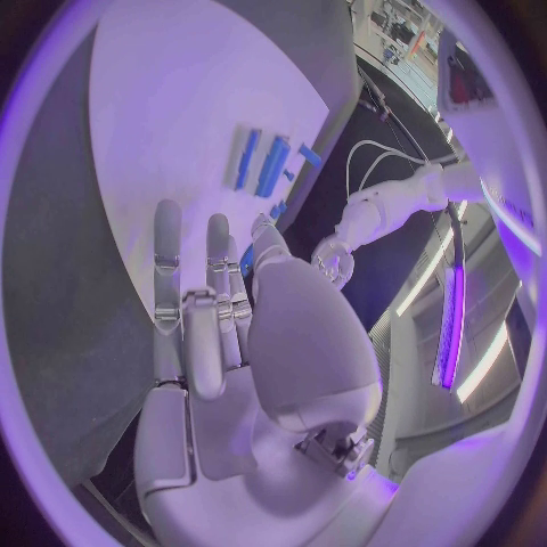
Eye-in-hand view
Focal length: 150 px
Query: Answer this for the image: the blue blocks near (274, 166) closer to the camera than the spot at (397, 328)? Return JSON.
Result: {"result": true}
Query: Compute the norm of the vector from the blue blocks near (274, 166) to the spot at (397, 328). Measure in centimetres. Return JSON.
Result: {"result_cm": 247.3}
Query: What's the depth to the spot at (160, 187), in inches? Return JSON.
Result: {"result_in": 3.3}
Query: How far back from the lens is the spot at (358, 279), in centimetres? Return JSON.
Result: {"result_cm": 107.5}
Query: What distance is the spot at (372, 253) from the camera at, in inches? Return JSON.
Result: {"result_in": 37.1}
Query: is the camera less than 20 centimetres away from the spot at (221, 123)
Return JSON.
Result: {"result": true}
